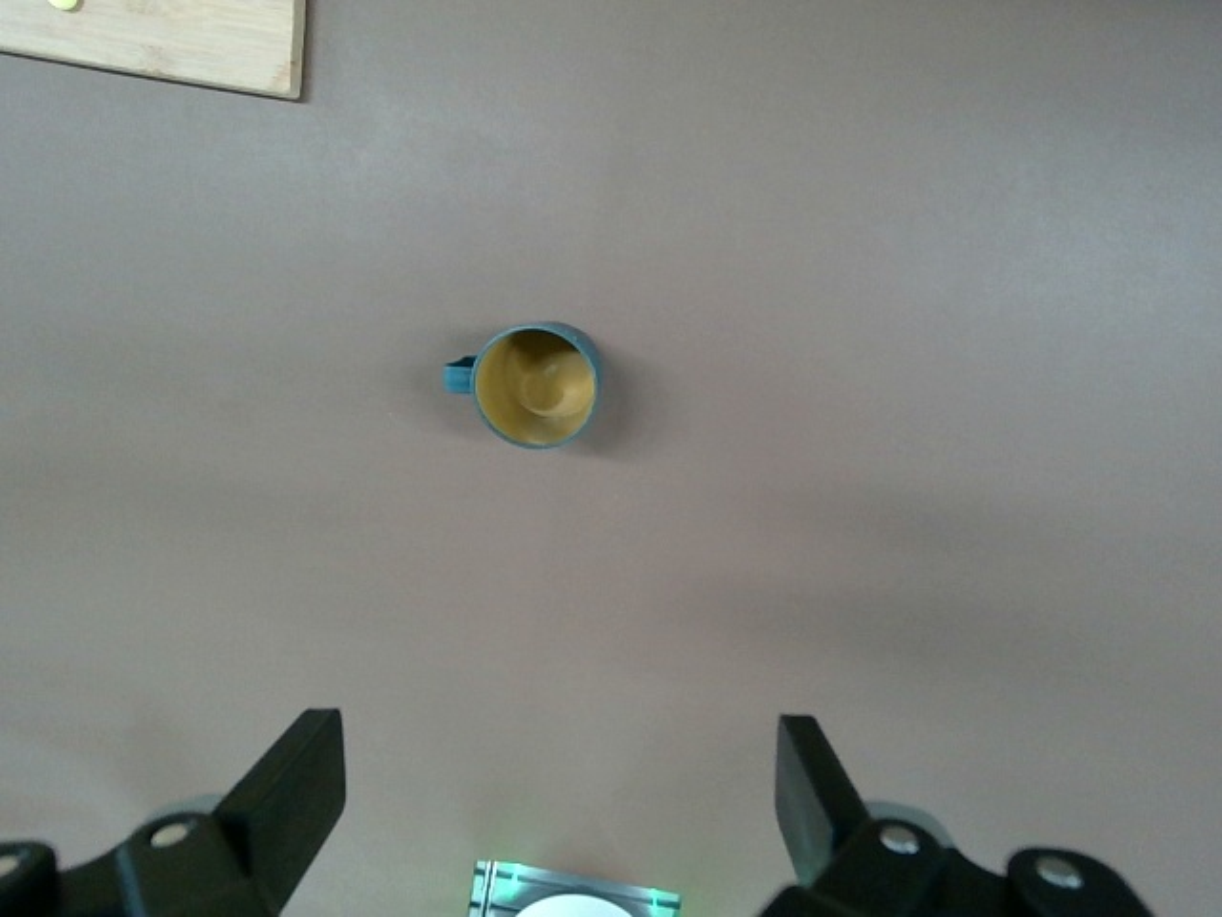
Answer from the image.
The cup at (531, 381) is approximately 8.9 cm in width.
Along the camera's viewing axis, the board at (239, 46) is 51.5 cm out.
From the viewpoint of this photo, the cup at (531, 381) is 57.5 cm away.
